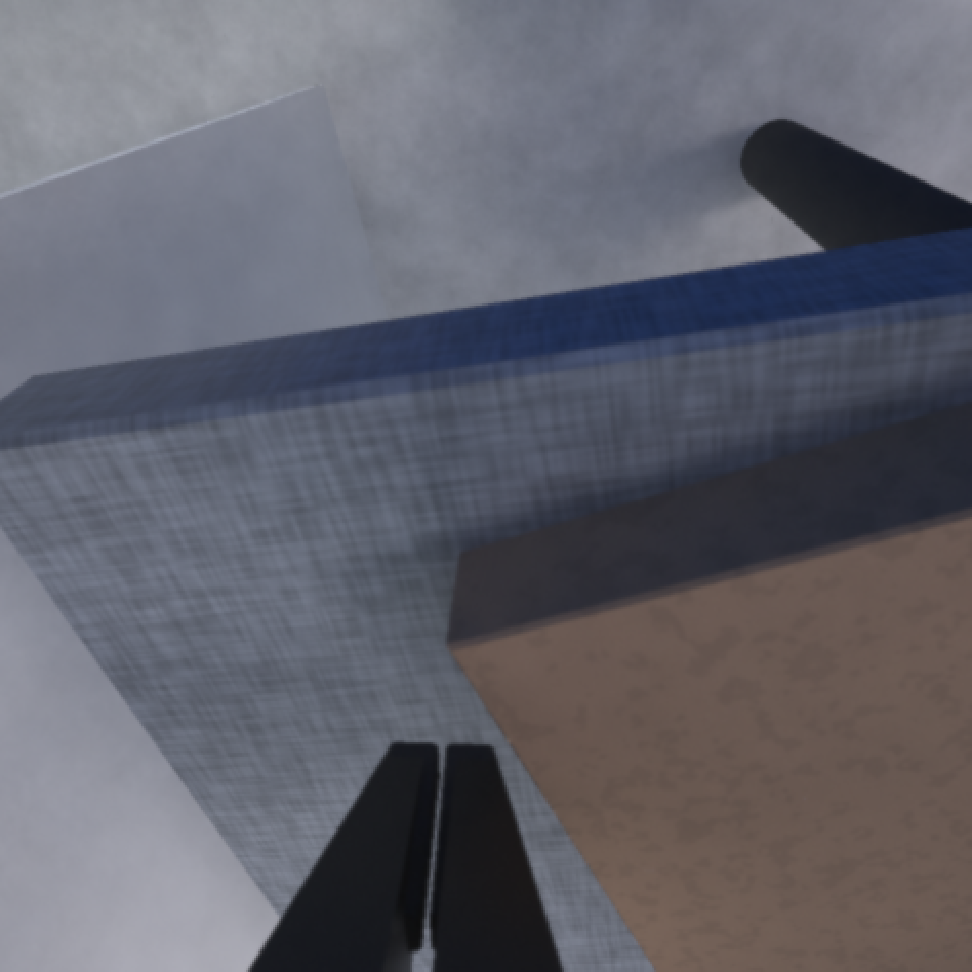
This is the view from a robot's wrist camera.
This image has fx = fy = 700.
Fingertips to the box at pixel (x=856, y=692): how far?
6.8 cm
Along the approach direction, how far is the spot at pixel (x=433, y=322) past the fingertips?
4.2 cm
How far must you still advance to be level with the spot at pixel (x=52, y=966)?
7.8 cm
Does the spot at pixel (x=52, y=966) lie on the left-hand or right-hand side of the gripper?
left
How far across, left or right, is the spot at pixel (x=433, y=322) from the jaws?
0.3 cm left
